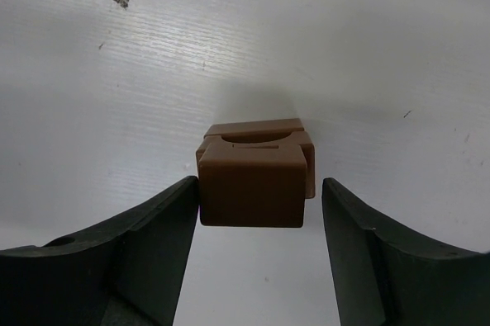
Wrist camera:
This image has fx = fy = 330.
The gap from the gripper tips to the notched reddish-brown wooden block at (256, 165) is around 2 centimetres.
